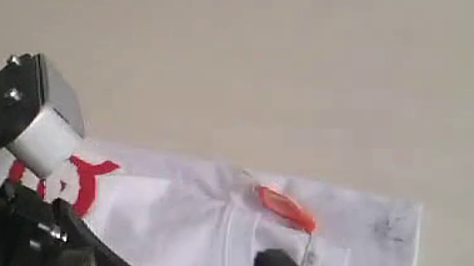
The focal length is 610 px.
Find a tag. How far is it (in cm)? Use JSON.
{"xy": [284, 206], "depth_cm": 46.7}
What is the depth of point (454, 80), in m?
0.493
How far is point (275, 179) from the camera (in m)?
0.481
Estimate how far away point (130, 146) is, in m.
0.518
